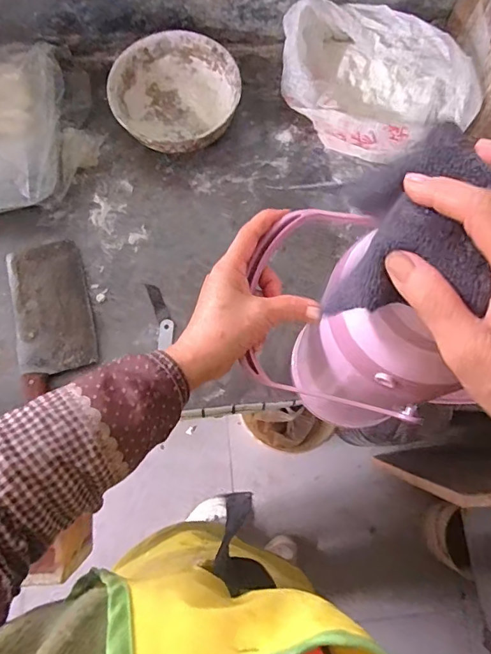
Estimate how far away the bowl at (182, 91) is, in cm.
71.7
